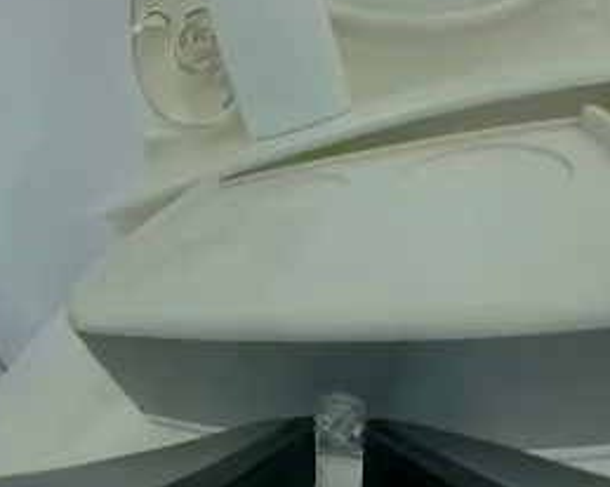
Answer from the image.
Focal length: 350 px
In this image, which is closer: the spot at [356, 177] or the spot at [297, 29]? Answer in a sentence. The spot at [356, 177] is the nearer one.
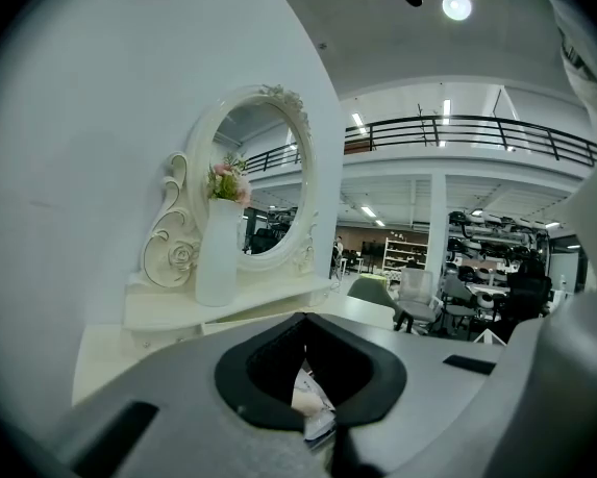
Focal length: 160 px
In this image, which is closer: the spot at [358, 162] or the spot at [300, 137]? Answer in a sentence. The spot at [300, 137] is the nearer one.
